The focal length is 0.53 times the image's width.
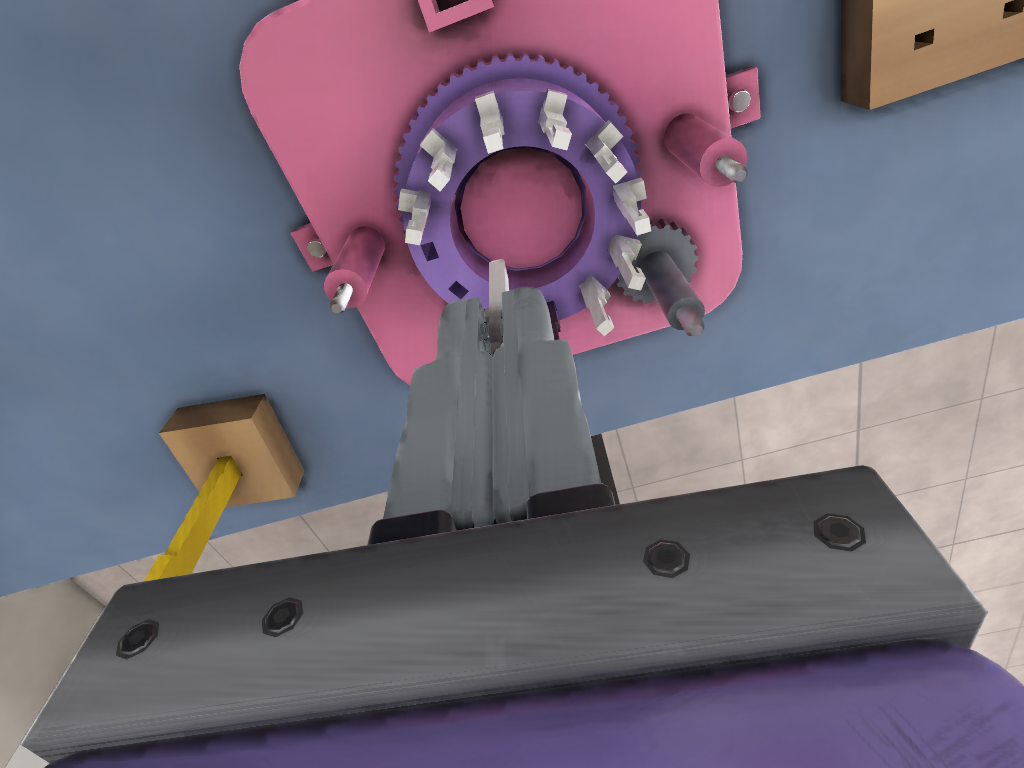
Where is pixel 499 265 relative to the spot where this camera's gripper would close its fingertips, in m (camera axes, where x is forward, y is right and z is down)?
(0.030, -0.001, -0.026)

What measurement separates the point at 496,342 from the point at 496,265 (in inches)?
1.91

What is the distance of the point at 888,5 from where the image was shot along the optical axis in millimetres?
238

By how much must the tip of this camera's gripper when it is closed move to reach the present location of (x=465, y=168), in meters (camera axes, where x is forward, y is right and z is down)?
(0.067, -0.015, -0.072)

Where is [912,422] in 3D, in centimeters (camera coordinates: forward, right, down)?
(146.6, 104.0, 10.0)

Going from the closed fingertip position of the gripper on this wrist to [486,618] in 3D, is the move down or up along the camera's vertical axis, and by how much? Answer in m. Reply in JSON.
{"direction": "down", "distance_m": 0.037}

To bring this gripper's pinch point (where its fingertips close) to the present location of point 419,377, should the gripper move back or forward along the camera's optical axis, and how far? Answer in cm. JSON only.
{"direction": "back", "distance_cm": 3.5}

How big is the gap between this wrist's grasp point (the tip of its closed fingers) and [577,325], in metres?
0.168

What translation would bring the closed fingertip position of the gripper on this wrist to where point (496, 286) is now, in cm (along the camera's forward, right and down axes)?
(1.8, -0.2, -1.7)

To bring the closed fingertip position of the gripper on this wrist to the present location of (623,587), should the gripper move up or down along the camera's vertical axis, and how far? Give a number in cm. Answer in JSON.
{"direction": "down", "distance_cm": 3.3}

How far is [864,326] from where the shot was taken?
0.358 m

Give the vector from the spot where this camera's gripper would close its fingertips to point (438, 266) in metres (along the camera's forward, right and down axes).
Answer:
(0.090, -0.029, -0.038)

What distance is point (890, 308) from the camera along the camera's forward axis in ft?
1.152

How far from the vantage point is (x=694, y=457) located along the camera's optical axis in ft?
4.940

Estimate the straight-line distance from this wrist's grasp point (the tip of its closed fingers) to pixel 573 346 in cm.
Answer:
17.4

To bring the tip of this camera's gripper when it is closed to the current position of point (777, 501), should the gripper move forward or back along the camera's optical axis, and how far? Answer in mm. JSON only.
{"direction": "back", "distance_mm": 90}

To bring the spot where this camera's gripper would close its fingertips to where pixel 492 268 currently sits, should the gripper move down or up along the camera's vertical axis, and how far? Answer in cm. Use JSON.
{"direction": "up", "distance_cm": 2.5}

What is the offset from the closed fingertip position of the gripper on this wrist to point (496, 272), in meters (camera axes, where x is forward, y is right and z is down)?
(0.026, -0.002, -0.023)
